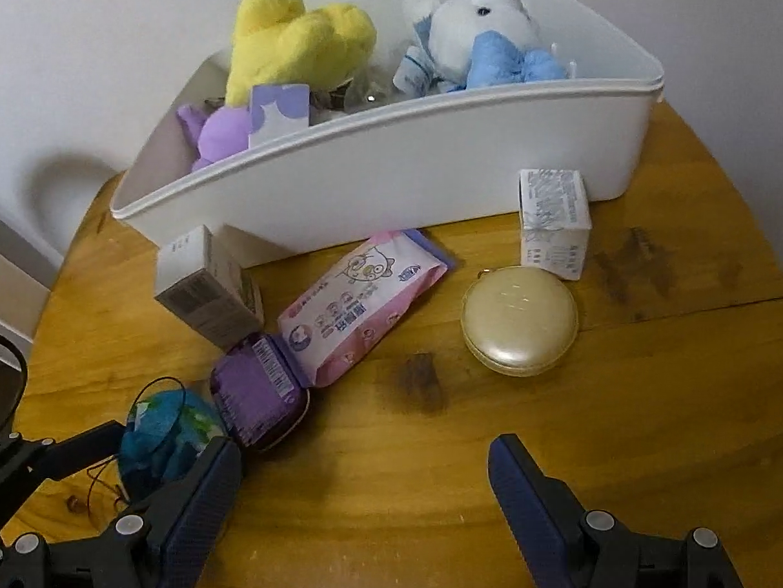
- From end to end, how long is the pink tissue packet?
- 95 millimetres
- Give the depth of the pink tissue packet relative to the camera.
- 194 millimetres
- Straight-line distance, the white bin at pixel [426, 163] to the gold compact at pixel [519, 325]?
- 84 millimetres
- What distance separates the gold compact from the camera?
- 166 millimetres
